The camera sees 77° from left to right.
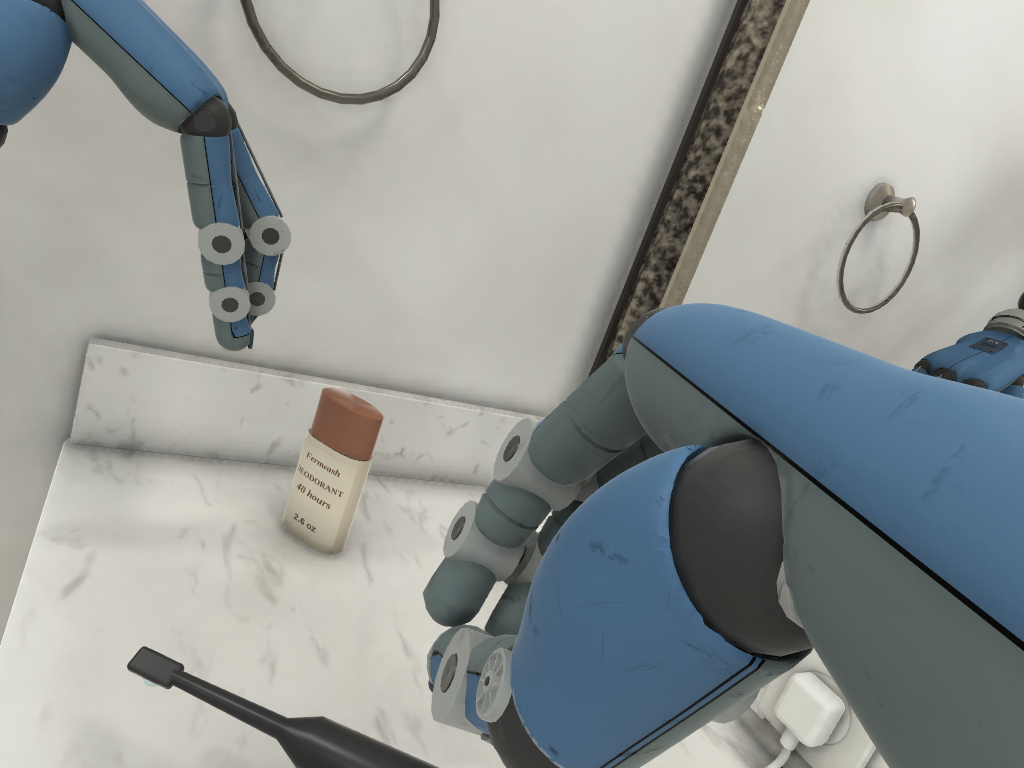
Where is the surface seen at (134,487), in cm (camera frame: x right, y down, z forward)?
(-33.0, 9.0, 56.4)

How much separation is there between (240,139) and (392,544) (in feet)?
1.234

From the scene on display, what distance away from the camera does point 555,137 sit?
70.4 centimetres

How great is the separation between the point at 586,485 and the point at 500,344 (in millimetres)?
525

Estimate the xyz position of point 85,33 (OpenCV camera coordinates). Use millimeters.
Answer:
(-225, -185, 341)

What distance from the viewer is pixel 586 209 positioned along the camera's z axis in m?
0.754

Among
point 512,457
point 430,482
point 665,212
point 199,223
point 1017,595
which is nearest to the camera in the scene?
point 1017,595

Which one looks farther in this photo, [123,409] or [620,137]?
[620,137]

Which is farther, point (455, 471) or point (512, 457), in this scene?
point (455, 471)

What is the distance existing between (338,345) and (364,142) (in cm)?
20.7

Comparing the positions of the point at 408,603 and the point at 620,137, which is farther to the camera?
the point at 620,137

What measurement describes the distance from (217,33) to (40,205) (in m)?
0.204

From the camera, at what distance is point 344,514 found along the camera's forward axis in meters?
0.558

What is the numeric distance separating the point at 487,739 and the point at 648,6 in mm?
731

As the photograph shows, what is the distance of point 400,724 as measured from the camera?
42.1 cm

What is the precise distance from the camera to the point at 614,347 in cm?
75.2

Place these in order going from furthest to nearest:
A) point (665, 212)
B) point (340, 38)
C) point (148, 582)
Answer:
point (665, 212), point (340, 38), point (148, 582)

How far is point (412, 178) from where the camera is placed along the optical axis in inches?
25.74

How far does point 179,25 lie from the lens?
0.526 meters

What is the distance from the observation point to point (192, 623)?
0.441 metres

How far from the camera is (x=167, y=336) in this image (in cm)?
61.1

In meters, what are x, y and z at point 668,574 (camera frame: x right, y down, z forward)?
(0.027, 0.033, 0.113)

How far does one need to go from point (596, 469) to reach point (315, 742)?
19.4 cm
